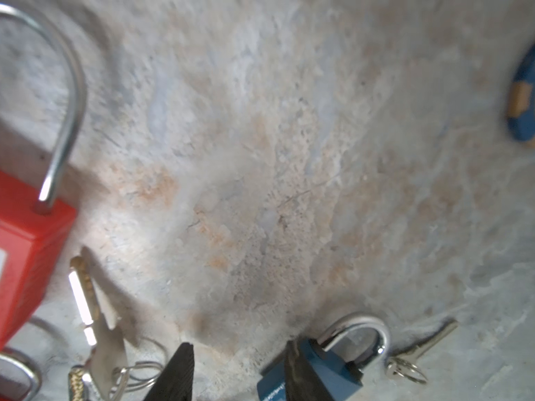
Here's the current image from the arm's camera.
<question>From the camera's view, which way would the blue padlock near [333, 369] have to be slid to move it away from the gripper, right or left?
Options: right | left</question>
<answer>right</answer>
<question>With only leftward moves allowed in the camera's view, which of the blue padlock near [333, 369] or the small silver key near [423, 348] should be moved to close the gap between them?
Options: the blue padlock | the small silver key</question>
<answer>the small silver key</answer>
